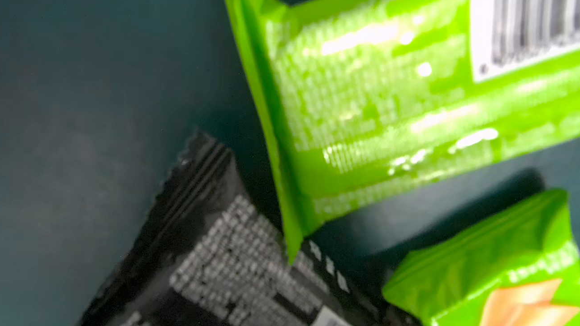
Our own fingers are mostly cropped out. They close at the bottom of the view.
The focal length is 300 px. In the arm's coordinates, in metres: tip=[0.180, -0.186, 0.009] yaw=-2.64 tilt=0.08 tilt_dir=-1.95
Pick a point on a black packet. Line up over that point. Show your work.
Black packet: at (237, 307)
Spot straight below the gripper: (277, 319)
Offset right in the image: about -0.010 m
Offset up in the image: about 0.025 m
Image right, in the arm's axes = (cos(yaw), sin(yaw)) = (cos(-2.64), sin(-2.64)) = (-0.877, -0.481)
Image up, in the arm's axes = (-sin(yaw), cos(yaw)) = (0.481, -0.877)
Move = offset right * image right + offset up * image up = -0.010 * (-0.877, -0.481) + 0.025 * (0.481, -0.877) = (0.021, -0.017) m
Goal = tip + move = (0.180, -0.186) + (0.021, -0.017) = (0.201, -0.203) m
Length of the move = sqrt(0.021^2 + (-0.017)^2) = 0.027 m
Lined up to begin with (within 0.02 m)? 0.027 >= 0.02, so no
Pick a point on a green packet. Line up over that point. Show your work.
Green packet: at (410, 76)
Spot straight below the gripper: (277, 319)
Offset right in the image: about 0.023 m
Offset up in the image: about 0.074 m
Image right, in the arm's axes = (cos(yaw), sin(yaw)) = (cos(-2.64), sin(-2.64)) = (-0.877, -0.481)
Image up, in the arm's axes = (-sin(yaw), cos(yaw)) = (0.481, -0.877)
Move = offset right * image right + offset up * image up = 0.023 * (-0.877, -0.481) + 0.074 * (0.481, -0.877) = (0.015, -0.076) m
Goal = tip + move = (0.180, -0.186) + (0.015, -0.076) = (0.195, -0.262) m
Length of the move = sqrt(0.015^2 + (-0.076)^2) = 0.077 m
Lined up to begin with (within 0.02 m)? 0.077 >= 0.02, so no
